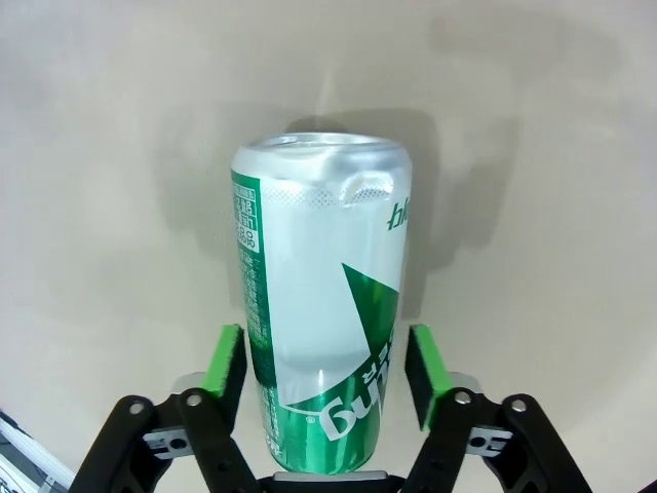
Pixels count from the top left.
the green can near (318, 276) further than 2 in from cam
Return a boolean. true
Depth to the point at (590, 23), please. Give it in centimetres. From where the picture was taken, the point at (590, 23) is about 10 cm away.
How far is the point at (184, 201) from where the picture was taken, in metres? The point at (184, 201) sits 0.14 m from the camera.
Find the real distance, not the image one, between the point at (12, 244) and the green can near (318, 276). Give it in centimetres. The segment joining the point at (12, 244) and the green can near (318, 276) has a length of 18 cm.
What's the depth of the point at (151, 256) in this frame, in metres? In this image, the depth of the point at (151, 256) is roughly 0.15 m.
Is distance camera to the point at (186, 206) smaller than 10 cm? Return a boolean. false
